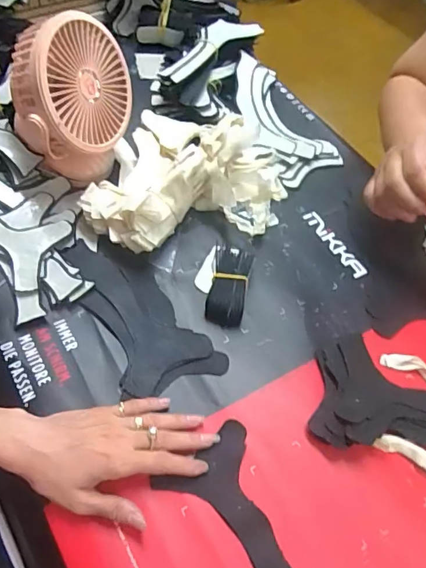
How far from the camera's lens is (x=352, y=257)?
55.3 cm

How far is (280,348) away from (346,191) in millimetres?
238

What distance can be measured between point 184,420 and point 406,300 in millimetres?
282

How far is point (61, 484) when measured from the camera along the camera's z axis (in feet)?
1.164

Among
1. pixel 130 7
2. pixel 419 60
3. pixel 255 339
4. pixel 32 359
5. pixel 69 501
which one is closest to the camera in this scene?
pixel 69 501

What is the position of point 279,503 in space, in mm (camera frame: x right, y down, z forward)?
(57, 194, 397)

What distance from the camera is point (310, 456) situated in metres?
0.421

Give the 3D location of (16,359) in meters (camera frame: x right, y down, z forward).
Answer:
(-0.192, 0.074, 0.436)

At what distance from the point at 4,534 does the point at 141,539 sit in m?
0.165

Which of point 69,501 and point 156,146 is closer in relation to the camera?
point 69,501

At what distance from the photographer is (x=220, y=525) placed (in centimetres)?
38.0

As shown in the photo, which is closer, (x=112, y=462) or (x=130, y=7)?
(x=112, y=462)

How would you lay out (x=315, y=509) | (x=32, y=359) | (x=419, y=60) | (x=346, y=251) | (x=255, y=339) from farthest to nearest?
1. (x=419, y=60)
2. (x=346, y=251)
3. (x=255, y=339)
4. (x=32, y=359)
5. (x=315, y=509)

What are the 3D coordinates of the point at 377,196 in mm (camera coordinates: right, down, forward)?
(165, -86, 499)

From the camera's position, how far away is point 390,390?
45.5 centimetres

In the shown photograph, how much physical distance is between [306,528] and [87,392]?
22.9cm

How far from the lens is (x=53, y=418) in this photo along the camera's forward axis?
0.388 metres

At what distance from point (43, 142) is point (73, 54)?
91mm

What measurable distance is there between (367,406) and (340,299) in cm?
12.9

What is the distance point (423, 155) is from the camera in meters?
0.474

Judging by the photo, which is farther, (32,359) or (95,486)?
(32,359)

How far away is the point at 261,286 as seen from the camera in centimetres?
52.1

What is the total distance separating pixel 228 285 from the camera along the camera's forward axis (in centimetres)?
47.5
